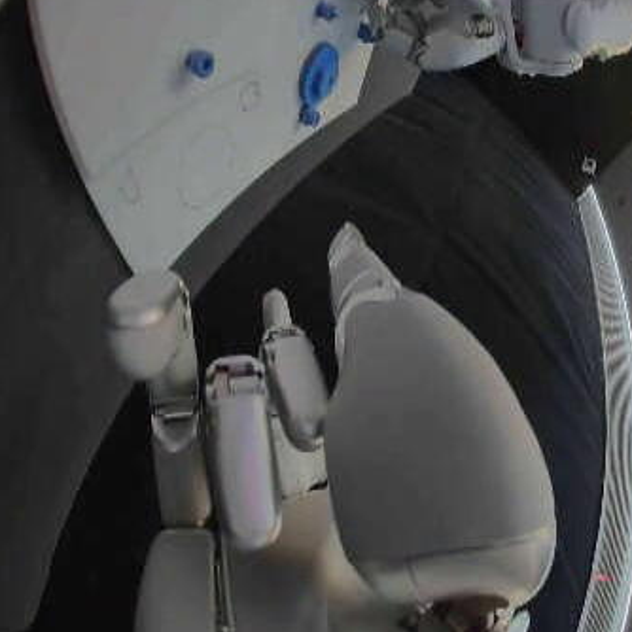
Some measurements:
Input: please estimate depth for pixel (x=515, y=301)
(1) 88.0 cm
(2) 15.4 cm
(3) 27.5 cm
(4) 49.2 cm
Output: 1
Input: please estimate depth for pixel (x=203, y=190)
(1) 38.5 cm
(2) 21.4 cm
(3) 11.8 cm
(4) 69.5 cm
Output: 2
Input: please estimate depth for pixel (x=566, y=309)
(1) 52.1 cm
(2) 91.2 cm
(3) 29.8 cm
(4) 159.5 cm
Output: 2
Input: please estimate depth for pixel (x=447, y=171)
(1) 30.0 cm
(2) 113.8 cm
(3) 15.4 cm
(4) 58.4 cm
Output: 2
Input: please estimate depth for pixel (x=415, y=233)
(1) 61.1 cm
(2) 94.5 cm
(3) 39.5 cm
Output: 2
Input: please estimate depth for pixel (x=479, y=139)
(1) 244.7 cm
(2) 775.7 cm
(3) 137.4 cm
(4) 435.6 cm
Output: 3
